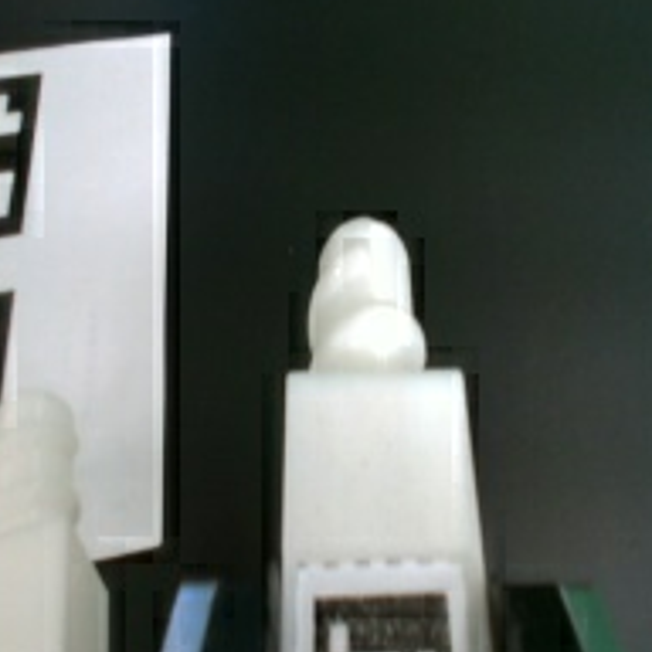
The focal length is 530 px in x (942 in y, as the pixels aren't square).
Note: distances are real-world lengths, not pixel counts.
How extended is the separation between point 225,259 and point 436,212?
0.077m

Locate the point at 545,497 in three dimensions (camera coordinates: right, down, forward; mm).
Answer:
(67, 29, 160)

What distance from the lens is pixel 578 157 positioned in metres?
0.208

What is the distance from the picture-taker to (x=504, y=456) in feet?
0.541

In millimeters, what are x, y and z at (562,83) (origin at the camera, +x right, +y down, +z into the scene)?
(99, -57, 223)

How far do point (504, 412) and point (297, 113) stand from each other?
0.338 ft

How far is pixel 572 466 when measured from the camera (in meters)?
0.164

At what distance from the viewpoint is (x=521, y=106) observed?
0.714 ft

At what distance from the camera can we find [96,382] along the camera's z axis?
17.1 centimetres

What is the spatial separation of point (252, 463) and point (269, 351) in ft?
0.077

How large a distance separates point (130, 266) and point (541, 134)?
0.519 feet

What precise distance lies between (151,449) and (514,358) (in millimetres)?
117

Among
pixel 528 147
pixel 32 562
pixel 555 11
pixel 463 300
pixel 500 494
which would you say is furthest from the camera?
pixel 555 11

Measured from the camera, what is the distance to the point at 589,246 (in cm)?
19.3

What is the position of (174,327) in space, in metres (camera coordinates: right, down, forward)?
(-0.049, 0.000, 0.178)

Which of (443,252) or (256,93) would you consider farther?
(256,93)

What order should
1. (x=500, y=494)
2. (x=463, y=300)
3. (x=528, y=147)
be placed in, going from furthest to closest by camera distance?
(x=528, y=147), (x=463, y=300), (x=500, y=494)

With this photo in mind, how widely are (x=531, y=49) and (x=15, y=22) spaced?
0.216 meters

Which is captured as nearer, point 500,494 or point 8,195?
point 500,494

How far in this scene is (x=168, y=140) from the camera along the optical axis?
206 millimetres

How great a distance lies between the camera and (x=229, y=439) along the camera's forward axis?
0.165 meters

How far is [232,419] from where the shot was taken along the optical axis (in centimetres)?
16.8

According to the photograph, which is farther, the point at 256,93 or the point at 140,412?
the point at 256,93
